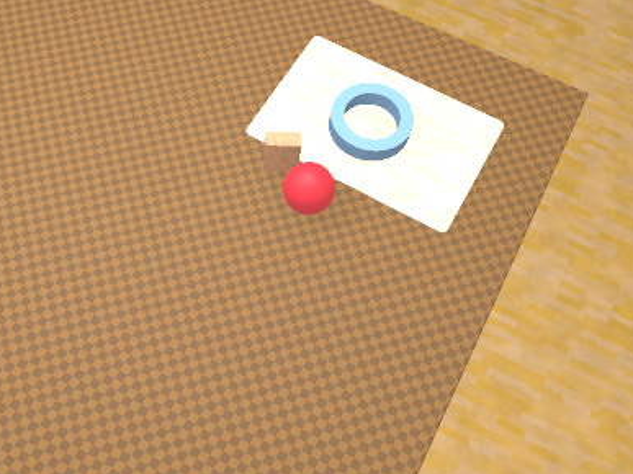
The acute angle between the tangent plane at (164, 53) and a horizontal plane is 0 degrees.
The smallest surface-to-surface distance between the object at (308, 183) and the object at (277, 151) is 13 mm.
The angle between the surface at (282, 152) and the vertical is 2 degrees.
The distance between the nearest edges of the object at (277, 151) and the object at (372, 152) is 57 mm.
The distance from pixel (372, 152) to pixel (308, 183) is 125 mm.
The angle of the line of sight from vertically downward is 28 degrees.
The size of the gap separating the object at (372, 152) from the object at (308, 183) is 60 mm.
